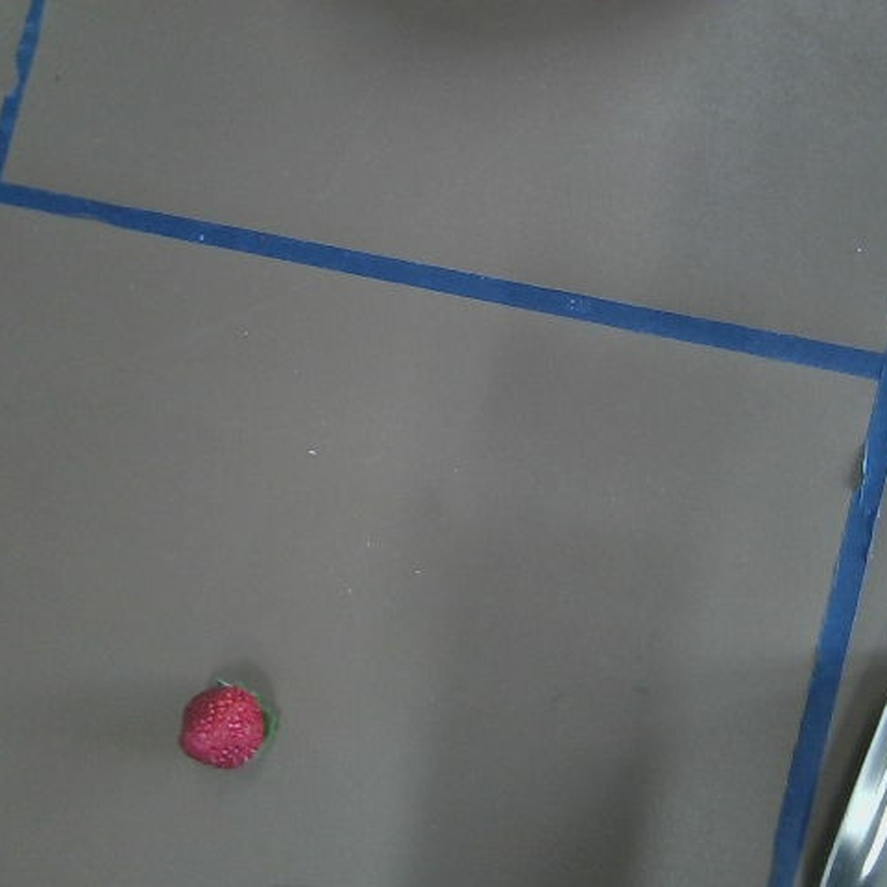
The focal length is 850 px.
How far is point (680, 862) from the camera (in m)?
0.314
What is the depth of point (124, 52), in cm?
38.5
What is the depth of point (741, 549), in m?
0.318
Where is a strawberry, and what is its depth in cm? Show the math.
Pixel: (230, 725)
Endpoints: (194, 698), (251, 755)
Size in the image = sqrt((251 - 194)**2 + (755 - 698)**2) = 81 px
Physical size ~ 3.1 cm
Distance = focal length * physical size / size in the image = 850 * 3.1 / 81 = 32.5 cm
